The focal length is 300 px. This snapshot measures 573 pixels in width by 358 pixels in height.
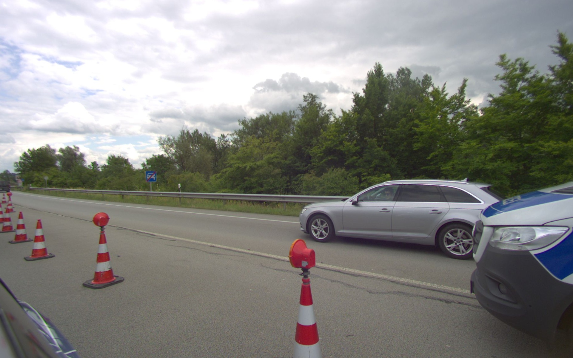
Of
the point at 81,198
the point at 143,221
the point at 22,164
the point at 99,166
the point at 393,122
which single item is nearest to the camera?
the point at 143,221

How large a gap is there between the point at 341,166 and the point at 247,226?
1063 centimetres

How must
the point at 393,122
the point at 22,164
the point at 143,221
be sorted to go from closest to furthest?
1. the point at 143,221
2. the point at 393,122
3. the point at 22,164

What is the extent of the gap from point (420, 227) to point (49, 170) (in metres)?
84.8

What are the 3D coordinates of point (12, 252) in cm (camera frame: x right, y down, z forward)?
(-610, 163, 672)

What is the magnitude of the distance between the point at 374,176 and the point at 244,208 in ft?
24.5

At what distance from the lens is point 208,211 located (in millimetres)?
14274

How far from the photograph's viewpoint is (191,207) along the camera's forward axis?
52.9 ft

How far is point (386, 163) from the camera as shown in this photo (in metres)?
16.5

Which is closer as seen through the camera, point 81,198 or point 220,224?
point 220,224

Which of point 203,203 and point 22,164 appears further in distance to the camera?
point 22,164

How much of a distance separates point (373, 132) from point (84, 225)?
15.6 metres

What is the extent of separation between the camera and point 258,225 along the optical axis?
9.70 metres

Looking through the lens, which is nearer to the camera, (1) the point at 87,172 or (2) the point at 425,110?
(2) the point at 425,110

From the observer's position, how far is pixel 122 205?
19.4m

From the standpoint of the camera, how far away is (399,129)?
16555mm

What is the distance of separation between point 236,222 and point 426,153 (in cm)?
1214

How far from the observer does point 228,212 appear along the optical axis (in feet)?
45.0

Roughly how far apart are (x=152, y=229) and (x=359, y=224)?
21.0 ft

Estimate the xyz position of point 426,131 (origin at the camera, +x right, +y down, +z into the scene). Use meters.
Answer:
(7.06, -2.23, 14.56)

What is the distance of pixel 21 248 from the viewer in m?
6.85

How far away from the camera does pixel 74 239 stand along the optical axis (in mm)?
7828

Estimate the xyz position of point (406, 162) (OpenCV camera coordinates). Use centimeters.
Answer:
(744, -90, 1775)
